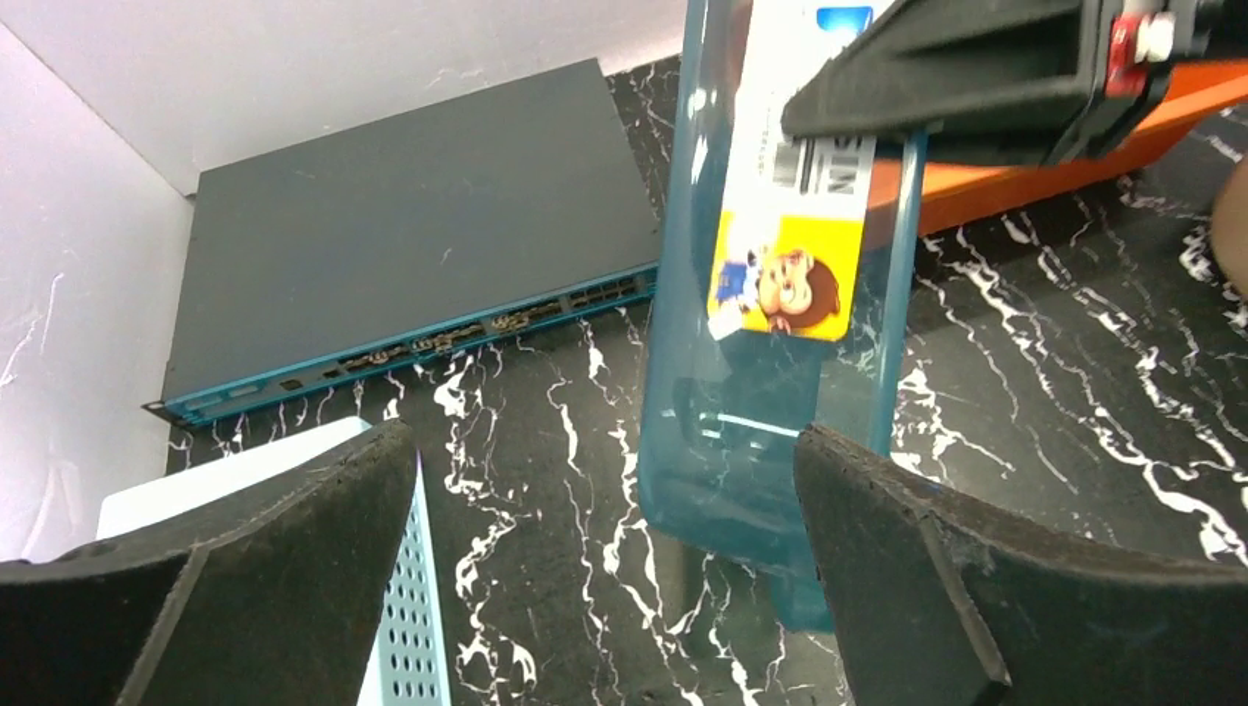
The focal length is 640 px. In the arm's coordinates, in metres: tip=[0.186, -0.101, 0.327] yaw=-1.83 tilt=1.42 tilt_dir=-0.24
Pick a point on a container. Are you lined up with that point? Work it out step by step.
Container: at (739, 389)
Where the gripper would land if it went straight down: (678, 631)
Offset right in the picture ~ 0.038 m
Offset up in the picture ~ 0.045 m
Picture right, in the arm's axes = (cos(yaw), sin(yaw)) = (cos(-1.83), sin(-1.83)) = (-0.256, -0.967)
Picture up, in the arm's axes = (-sin(yaw), cos(yaw)) = (0.967, -0.256)
Move = offset right * picture right + offset up * picture up = 0.038 * (-0.256, -0.967) + 0.045 * (0.967, -0.256) = (0.034, -0.048) m
Target = tip + move = (0.186, -0.101) + (0.034, -0.048) = (0.220, -0.149) m
Length of the move = sqrt(0.034**2 + (-0.048)**2) = 0.059 m
Lined up (within 0.02 m)? 0.059 >= 0.02, so no
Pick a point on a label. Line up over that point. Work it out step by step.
Label: at (799, 183)
Where the gripper would land if it went straight down: (678, 631)
Offset right in the picture ~ 0.063 m
Offset up in the picture ~ 0.099 m
Picture right, in the arm's axes = (cos(yaw), sin(yaw)) = (cos(-1.83), sin(-1.83)) = (-0.256, -0.967)
Picture up, in the arm's axes = (-sin(yaw), cos(yaw)) = (0.967, -0.256)
Move = offset right * picture right + offset up * picture up = 0.063 * (-0.256, -0.967) + 0.099 * (0.967, -0.256) = (0.080, -0.086) m
Target = tip + move = (0.186, -0.101) + (0.080, -0.086) = (0.266, -0.187) m
Length of the move = sqrt(0.080**2 + (-0.086)**2) = 0.117 m
Already lined up (within 0.02 m)? 0.117 >= 0.02, so no
